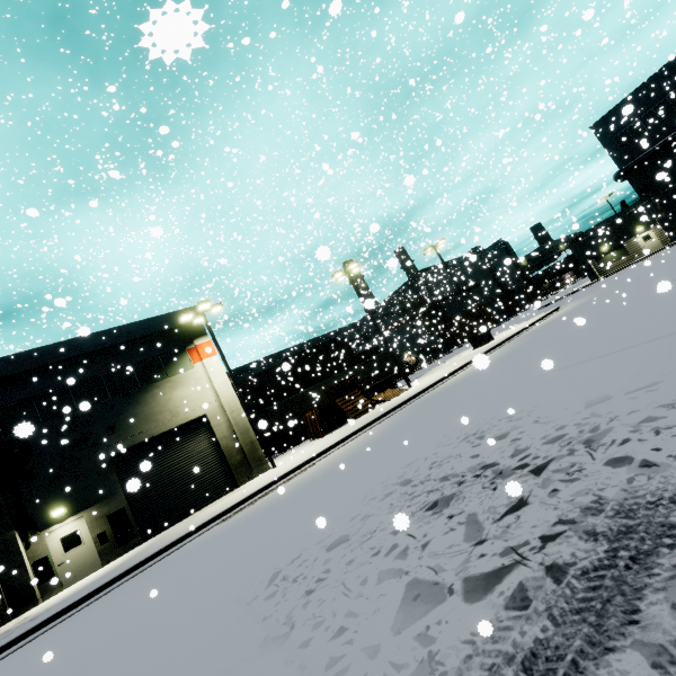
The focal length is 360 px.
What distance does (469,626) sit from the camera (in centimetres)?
274

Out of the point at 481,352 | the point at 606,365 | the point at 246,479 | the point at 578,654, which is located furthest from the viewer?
the point at 481,352

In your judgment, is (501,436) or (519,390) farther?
(519,390)

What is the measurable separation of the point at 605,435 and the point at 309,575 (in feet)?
14.3

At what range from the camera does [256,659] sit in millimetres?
3672

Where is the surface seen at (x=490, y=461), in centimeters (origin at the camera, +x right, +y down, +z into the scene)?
(242, 197, 577)

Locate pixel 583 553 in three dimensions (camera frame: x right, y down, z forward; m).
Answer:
(1.95, 1.73, 2.90)

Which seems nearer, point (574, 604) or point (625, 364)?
point (574, 604)

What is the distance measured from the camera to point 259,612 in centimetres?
465

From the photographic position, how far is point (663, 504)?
301 centimetres

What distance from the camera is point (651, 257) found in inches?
1409

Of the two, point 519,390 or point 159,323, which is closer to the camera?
point 519,390

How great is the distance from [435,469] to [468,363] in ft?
56.0

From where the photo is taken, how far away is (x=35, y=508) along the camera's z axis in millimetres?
15696

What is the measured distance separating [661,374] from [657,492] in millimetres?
3522

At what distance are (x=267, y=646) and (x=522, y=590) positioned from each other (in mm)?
2751

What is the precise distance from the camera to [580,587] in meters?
2.61

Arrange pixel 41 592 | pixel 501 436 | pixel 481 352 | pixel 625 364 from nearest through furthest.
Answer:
pixel 501 436
pixel 625 364
pixel 41 592
pixel 481 352

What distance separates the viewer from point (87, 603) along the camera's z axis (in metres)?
10.5

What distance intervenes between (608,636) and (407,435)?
9.15 m

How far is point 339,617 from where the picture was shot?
145 inches

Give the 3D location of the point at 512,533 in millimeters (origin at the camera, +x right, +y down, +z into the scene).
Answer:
(1747, 1975, 3651)

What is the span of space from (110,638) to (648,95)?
177 feet
